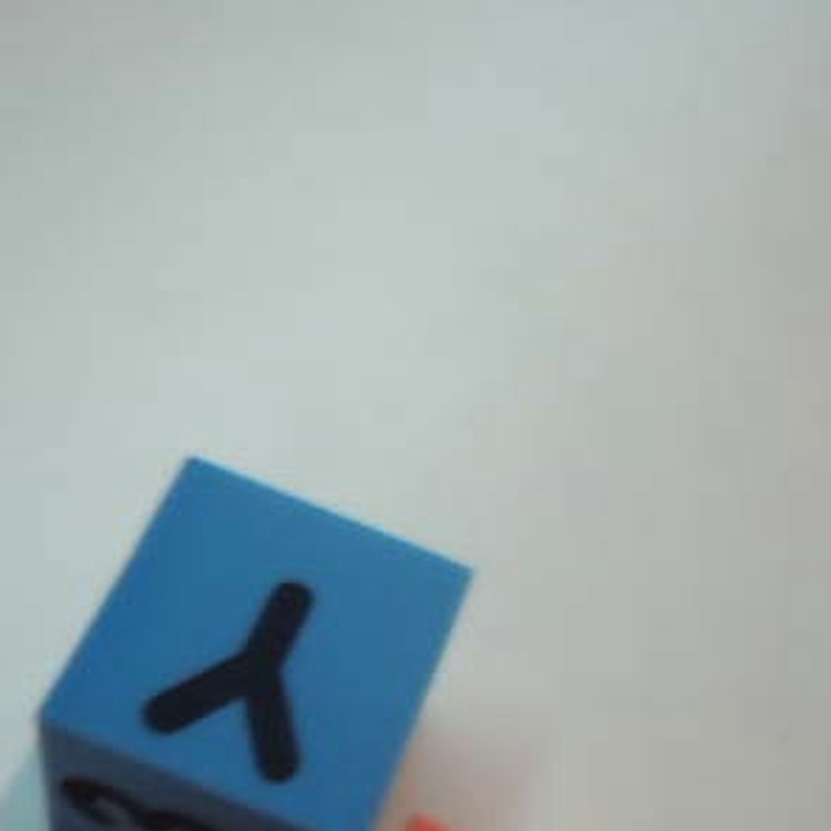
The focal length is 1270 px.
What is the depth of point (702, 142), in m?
0.343
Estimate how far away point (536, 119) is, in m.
0.336
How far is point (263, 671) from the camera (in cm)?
18.7
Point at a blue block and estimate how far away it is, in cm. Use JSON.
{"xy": [229, 716], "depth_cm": 18.2}
